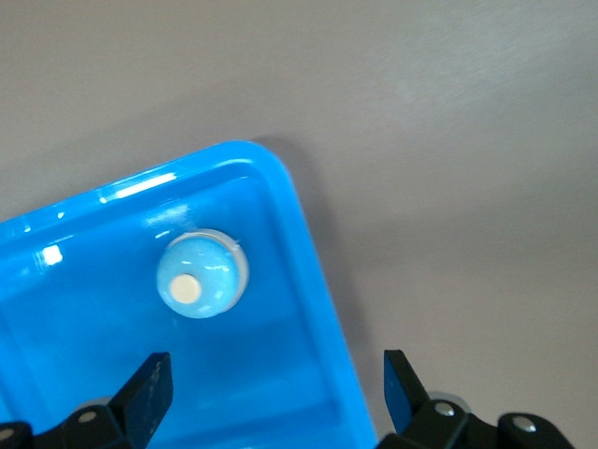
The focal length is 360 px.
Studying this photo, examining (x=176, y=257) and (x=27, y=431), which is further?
(x=176, y=257)

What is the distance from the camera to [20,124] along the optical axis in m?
0.27

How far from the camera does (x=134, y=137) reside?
26.4 cm

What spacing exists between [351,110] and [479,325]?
7.11 inches

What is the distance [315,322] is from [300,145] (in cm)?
12.1

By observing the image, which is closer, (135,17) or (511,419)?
(511,419)

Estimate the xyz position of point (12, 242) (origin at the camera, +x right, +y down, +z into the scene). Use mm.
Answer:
(-208, 12, 258)

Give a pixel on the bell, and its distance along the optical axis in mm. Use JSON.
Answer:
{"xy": [199, 275], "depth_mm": 236}

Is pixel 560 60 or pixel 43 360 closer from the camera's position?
pixel 560 60

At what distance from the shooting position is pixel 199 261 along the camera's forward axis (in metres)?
0.24

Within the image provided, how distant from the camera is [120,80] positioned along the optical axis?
25.8 cm

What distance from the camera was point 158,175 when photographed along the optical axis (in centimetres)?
23.2

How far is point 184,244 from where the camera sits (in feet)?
0.80

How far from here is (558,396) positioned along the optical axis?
0.27 m

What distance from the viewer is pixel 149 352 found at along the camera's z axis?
0.29 metres

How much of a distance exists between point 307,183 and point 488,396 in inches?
8.35

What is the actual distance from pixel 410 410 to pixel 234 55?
9.25 inches

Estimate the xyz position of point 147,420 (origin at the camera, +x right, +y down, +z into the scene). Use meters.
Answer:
(-0.054, 0.068, 0.125)
